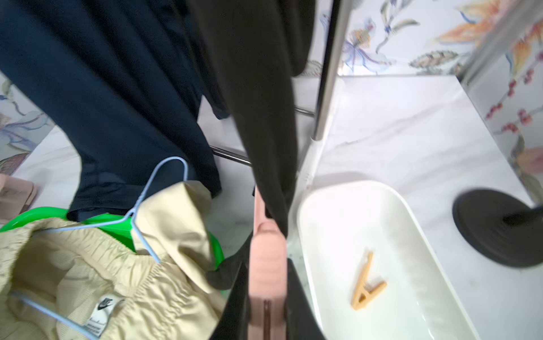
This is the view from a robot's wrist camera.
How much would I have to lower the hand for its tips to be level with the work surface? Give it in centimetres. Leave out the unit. 24.0
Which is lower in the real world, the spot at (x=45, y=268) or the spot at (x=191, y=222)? spot at (x=45, y=268)
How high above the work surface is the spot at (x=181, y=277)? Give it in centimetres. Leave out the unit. 13.8
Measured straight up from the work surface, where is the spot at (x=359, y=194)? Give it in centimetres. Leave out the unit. 3.9
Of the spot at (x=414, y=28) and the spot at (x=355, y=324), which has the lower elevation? spot at (x=355, y=324)
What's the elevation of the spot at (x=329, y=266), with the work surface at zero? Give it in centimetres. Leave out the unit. 0.0
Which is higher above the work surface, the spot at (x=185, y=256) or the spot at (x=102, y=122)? spot at (x=102, y=122)
